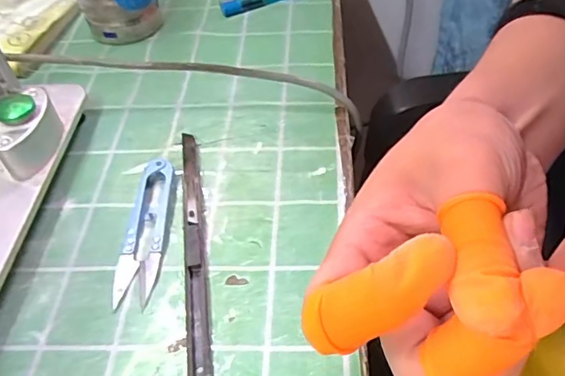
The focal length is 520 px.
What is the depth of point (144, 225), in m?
0.301
